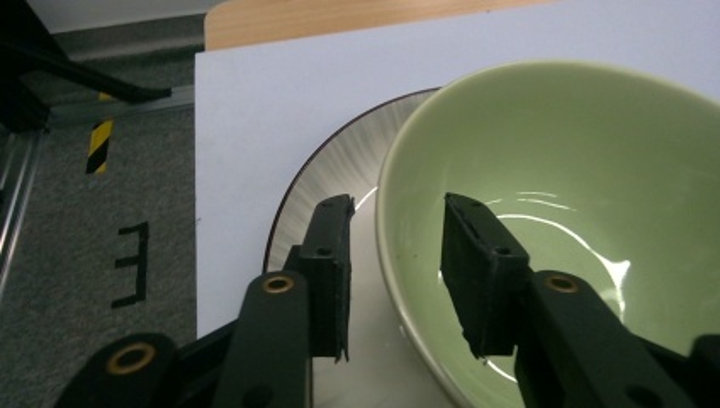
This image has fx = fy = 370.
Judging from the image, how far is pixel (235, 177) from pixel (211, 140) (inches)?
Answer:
1.2 inches.
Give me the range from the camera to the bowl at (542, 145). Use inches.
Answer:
5.7 inches.
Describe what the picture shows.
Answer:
A black two-fingered gripper reaches over the rim of a green bowl that sits on a pale, dark-rimmed plate on a white surface.
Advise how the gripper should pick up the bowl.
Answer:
Pinch its rim, one finger on each side.
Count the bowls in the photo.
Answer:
There is one bowl.
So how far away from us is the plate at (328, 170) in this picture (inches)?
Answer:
6.1 inches.
